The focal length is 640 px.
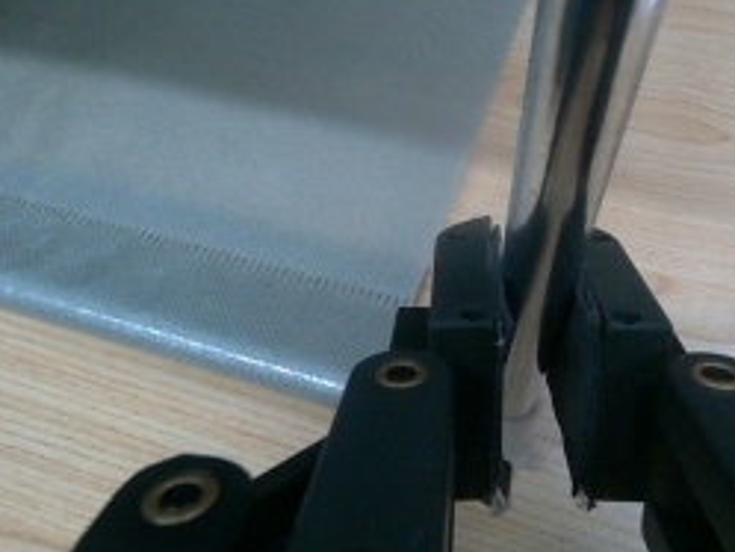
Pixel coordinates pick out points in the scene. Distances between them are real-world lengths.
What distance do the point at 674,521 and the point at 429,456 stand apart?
0.031 metres

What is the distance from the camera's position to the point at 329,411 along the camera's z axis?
14.7 centimetres

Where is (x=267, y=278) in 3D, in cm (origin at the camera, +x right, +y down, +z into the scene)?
(-2.4, 0.1, 16.5)

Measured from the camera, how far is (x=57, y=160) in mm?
194

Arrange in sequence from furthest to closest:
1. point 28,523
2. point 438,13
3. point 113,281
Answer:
point 438,13 > point 113,281 > point 28,523

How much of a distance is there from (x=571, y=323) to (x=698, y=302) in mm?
86

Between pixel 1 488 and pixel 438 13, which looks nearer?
pixel 1 488

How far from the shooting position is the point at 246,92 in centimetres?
20.4

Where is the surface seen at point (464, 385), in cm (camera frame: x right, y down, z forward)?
(1.2, 1.3, 7.8)

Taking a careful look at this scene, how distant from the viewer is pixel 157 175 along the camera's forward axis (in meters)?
0.188

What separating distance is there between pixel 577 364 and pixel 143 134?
0.158 meters

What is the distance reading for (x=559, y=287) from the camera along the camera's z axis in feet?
0.266

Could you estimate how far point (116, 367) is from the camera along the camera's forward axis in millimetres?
159

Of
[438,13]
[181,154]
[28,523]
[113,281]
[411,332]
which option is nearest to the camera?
[411,332]

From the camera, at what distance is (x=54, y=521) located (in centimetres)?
14.1

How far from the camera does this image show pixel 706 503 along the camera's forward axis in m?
0.057

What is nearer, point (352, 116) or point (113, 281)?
point (113, 281)

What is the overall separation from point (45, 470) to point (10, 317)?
0.140ft

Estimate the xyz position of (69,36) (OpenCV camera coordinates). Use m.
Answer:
(-0.099, -0.080, 0.226)

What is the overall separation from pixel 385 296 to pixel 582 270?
0.076m

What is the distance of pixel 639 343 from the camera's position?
0.239ft

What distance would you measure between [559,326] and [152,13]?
0.659 feet
